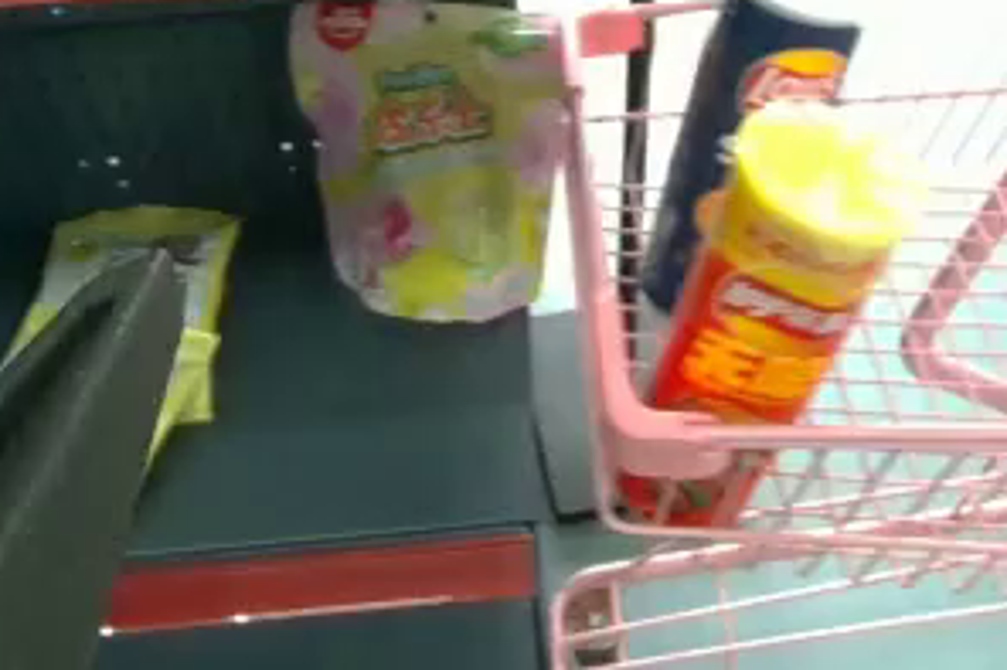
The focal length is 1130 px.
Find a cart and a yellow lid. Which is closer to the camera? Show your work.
Cart: at (865, 668), depth: about 114.7 cm
Yellow lid: at (828, 175), depth: about 38.6 cm
Comparison: 38.6 < 114.7
Answer: yellow lid
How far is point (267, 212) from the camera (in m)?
0.82
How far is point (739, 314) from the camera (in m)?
0.42
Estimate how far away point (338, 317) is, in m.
0.76
